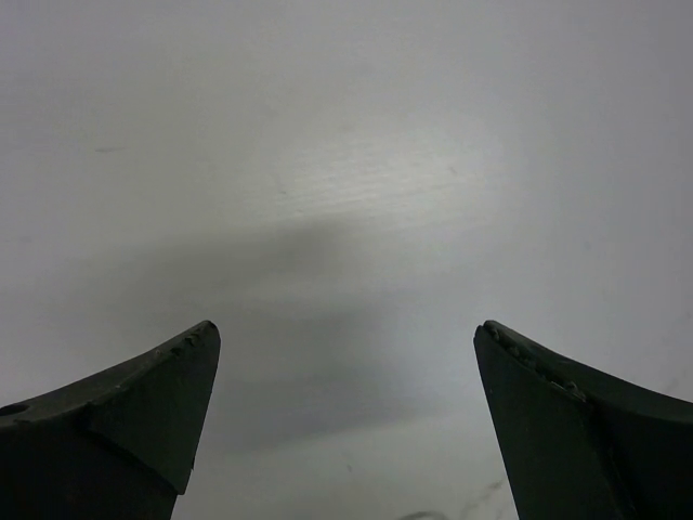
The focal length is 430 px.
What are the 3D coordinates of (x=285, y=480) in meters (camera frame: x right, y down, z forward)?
(-0.040, 0.131, 0.254)

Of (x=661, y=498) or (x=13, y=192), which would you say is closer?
(x=661, y=498)

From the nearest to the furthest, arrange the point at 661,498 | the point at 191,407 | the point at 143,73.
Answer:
the point at 661,498 → the point at 191,407 → the point at 143,73

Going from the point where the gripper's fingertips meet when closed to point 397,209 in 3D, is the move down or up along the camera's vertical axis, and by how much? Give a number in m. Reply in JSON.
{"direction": "up", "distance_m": 0.054}

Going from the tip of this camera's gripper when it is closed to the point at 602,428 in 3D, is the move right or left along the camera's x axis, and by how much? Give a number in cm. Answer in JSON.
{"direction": "right", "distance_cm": 4.6}

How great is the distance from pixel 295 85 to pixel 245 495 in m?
0.240

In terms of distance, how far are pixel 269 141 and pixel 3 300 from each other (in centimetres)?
17.0

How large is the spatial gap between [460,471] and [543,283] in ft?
0.418

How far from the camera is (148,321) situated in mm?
239

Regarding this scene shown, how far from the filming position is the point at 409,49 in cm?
23.8

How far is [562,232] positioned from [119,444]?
0.250 metres

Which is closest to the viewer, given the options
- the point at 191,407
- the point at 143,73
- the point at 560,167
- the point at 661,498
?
the point at 661,498

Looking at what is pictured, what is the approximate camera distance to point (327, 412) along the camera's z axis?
0.829 ft

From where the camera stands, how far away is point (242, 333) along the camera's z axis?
0.244 m

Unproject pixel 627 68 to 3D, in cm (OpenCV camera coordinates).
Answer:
(16.4, -11.5, 25.0)

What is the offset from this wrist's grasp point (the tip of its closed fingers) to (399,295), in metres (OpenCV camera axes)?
(0.030, -0.004, 0.102)

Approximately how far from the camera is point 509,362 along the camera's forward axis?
11.7cm

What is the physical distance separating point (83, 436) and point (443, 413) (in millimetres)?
221

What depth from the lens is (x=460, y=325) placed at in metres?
0.255

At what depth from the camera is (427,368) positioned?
0.256 metres

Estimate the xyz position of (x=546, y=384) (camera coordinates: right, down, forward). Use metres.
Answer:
(0.044, 0.027, 0.095)

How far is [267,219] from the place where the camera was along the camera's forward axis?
0.240m

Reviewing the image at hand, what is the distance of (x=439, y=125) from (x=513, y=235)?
79mm

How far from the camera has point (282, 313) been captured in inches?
9.66

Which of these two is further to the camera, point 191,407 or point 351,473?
point 351,473

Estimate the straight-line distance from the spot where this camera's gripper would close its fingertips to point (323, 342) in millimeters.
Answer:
104

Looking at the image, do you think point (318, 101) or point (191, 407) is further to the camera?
point (318, 101)
